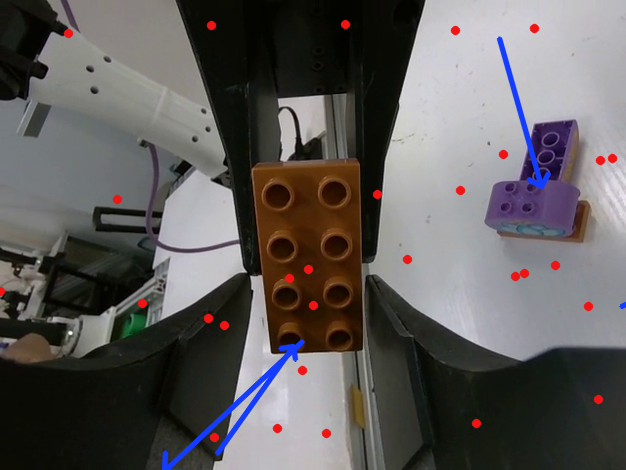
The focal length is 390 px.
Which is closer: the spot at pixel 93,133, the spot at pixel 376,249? spot at pixel 376,249
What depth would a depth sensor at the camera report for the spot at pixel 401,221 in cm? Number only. 42.4
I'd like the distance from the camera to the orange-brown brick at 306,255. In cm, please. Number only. 12.0
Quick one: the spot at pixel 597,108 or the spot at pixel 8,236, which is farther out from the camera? spot at pixel 8,236
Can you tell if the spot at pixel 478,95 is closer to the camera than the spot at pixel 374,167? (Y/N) N.
